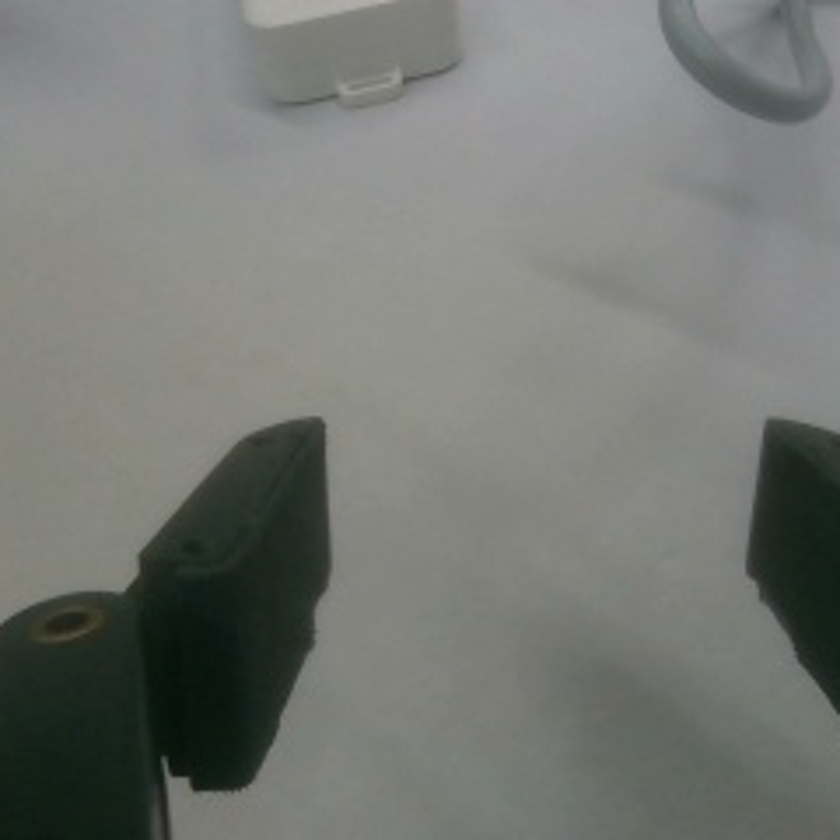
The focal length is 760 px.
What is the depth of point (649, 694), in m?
0.133
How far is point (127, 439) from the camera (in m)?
0.178
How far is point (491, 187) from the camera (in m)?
0.223
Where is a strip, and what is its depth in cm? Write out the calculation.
Pixel: (355, 47)
Opposite edges: (250, 52), (460, 52)
Span in pixels = 460 - 250 = 210 px
True span ≈ 7.0 cm
Distance = focal length × true span / span in pixels = 760 × 7.0 / 210 = 25.3 cm
